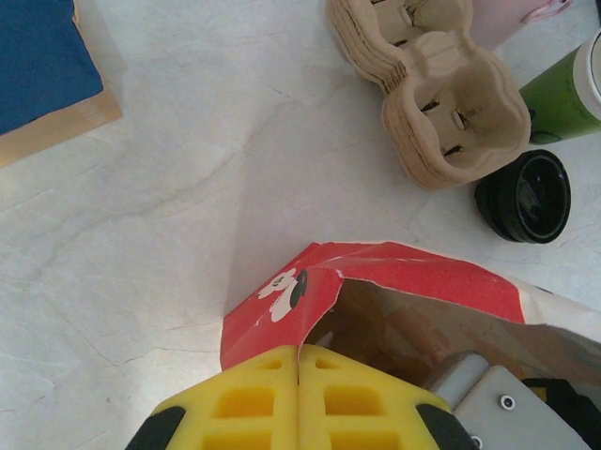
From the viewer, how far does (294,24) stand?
0.36 metres

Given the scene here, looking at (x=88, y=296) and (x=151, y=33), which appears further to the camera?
(x=151, y=33)

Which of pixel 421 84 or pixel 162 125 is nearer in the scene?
pixel 421 84

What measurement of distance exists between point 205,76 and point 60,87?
123mm

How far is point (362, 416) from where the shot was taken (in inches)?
2.40

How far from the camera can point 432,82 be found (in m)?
0.31

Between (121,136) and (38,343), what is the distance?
7.33 inches

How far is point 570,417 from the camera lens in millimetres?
164

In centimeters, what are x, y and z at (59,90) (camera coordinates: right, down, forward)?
(-17.1, -9.9, 26.6)

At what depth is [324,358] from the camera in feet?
0.27

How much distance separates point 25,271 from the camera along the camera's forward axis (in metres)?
0.30

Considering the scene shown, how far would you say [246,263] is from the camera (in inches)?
13.20

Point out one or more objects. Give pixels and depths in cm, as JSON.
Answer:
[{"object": "blue book", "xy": [38, 66], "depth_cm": 27.4}, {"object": "loose black lid", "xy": [523, 196], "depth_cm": 36.5}]

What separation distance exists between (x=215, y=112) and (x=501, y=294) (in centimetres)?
30.5

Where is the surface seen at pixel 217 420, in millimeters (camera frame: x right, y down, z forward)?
(-13, 32, 61)

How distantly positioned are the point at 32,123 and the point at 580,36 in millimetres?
572

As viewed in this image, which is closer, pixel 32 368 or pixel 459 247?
pixel 32 368

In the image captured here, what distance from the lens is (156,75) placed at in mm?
335
